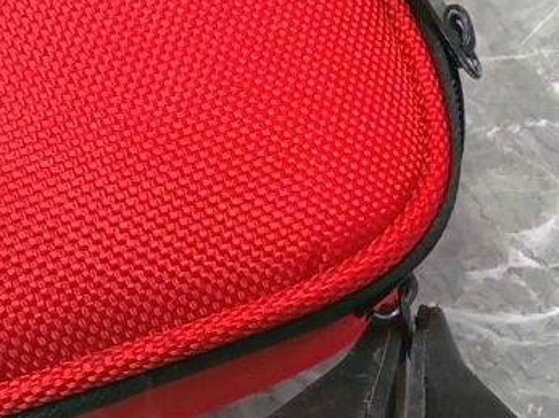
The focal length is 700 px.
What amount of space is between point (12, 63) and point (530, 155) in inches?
5.63

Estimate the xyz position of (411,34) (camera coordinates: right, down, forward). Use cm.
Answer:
(2.7, -3.6, 14.2)

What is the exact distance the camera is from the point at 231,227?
135 millimetres

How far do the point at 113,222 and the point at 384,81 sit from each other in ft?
0.191

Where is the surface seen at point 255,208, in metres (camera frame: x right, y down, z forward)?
(-0.004, 0.000, 0.136)

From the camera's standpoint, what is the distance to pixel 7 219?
5.71 inches

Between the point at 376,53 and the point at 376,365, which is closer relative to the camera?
the point at 376,365

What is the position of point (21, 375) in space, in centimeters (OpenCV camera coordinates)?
(-4.4, 3.0, 13.5)

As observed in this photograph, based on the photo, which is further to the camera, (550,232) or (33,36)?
(550,232)

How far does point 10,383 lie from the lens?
13.4 cm

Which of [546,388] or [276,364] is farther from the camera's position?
[546,388]

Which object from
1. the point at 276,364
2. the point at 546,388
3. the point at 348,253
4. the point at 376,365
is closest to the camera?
the point at 376,365

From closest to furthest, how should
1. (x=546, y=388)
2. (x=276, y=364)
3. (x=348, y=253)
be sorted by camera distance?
(x=348, y=253) → (x=276, y=364) → (x=546, y=388)

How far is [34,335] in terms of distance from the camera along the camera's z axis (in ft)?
0.449

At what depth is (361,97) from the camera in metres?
0.139

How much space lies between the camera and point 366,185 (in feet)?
0.437

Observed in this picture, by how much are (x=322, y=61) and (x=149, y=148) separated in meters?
0.038

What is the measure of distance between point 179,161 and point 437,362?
0.065 meters

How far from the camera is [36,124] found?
152mm

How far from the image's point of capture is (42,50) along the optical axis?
159 mm

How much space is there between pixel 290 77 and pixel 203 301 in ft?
0.155

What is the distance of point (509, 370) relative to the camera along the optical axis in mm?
195
